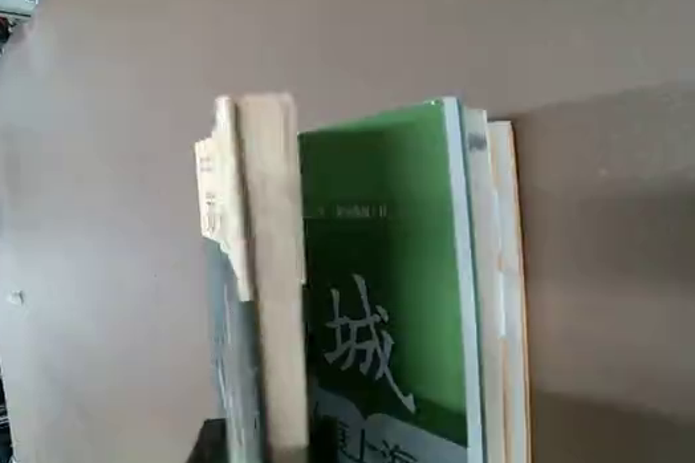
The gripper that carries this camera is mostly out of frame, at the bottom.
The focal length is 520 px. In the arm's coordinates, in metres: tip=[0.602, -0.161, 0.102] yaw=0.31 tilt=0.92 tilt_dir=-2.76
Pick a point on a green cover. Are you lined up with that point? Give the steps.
Green cover: at (383, 273)
Spot straight below the gripper: (401, 390)
Offset right in the image: about -0.009 m
Offset up in the image: about 0.044 m
Image right, in the arm's axes = (cos(yaw), sin(yaw)) = (cos(0.31), sin(0.31)) = (0.952, 0.305)
Image up, in the arm's axes = (-sin(yaw), cos(yaw)) = (-0.305, 0.952)
Move = offset right * image right + offset up * image up = -0.009 * (0.952, 0.305) + 0.044 * (-0.305, 0.952) = (-0.022, 0.039) m
Goal = tip + move = (0.602, -0.161) + (-0.022, 0.039) = (0.580, -0.122) m
Length of the move = sqrt((-0.022)^2 + 0.039^2) = 0.045 m
Lined up (within 0.02 m)? 0.045 >= 0.02, so no
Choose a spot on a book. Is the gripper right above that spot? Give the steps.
Book: at (255, 273)
Spot straight below the gripper: (401, 390)
Offset right in the image: about 0.014 m, ignoring height (the point only appears left of the landing spot because of the viewpoint)
Offset up in the image: about 0.056 m
Image right, in the arm's axes = (cos(yaw), sin(yaw)) = (cos(0.31), sin(0.31)) = (0.952, 0.305)
Image up, in the arm's axes = (-sin(yaw), cos(yaw)) = (-0.305, 0.952)
Move = offset right * image right + offset up * image up = 0.014 * (0.952, 0.305) + 0.056 * (-0.305, 0.952) = (-0.004, 0.058) m
Goal = tip + move = (0.602, -0.161) + (-0.004, 0.058) = (0.598, -0.103) m
Length of the move = sqrt((-0.004)^2 + 0.058^2) = 0.058 m
Lined up (within 0.02 m)? 0.058 >= 0.02, so no
